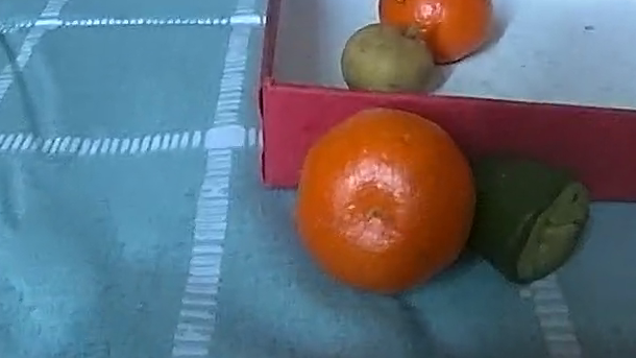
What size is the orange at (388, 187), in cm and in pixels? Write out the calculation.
Real size ≈ 4.2 cm
Opposite edges: (368, 289), (403, 112)
Size in the image = √((403 − 368)² + (289 − 112)²) = 180 px
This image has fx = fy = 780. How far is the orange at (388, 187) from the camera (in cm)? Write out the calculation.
Distance from the camera = focal length × real size ÷ size in the image = 780 × 4.2 ÷ 180 = 18.2 cm
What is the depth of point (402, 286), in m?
0.182
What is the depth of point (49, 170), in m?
0.237
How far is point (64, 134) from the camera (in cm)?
25.5
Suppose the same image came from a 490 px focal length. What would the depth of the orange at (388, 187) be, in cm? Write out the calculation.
Distance from the camera = focal length × real size ÷ size in the image = 490 × 4.2 ÷ 180 = 11.4 cm
